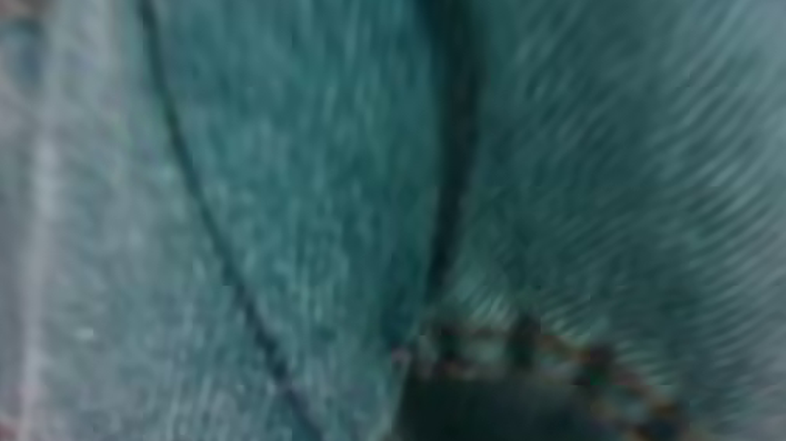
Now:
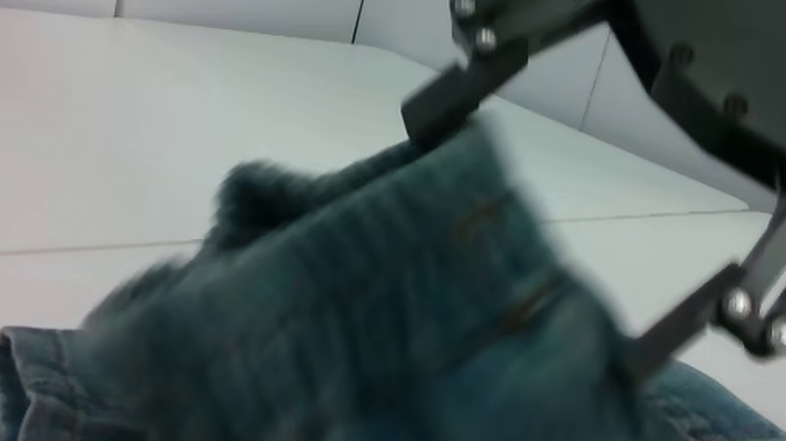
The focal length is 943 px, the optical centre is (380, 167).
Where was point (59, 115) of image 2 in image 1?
out of view
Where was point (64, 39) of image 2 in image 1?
out of view
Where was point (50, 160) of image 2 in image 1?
out of view
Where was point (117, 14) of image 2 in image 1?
out of view
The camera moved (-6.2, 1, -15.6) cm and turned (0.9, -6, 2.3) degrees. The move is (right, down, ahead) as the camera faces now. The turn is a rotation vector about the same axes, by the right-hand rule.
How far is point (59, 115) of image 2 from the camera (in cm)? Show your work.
Same point in image 1: out of view, so can't triangulate
Depth ≈ 66.6 cm
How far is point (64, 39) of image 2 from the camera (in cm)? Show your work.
Same point in image 1: out of view, so can't triangulate
Depth ≈ 91.1 cm
